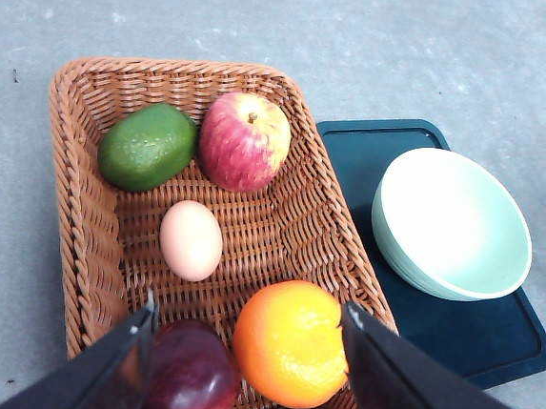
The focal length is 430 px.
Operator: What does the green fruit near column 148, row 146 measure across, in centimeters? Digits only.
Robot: 5.3
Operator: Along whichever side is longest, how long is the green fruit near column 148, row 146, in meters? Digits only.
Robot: 0.078
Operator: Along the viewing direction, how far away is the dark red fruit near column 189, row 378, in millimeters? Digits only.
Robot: 231
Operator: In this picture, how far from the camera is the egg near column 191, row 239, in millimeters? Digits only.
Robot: 296
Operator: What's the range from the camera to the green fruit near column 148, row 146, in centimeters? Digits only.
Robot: 30.6
